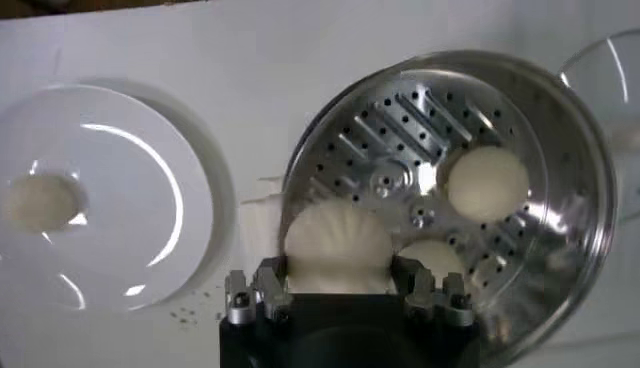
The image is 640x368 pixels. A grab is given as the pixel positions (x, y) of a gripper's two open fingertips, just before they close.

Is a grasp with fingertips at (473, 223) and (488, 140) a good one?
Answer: Yes

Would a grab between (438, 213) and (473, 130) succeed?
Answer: No

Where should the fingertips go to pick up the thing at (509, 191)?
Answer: [[463, 222], [501, 141]]

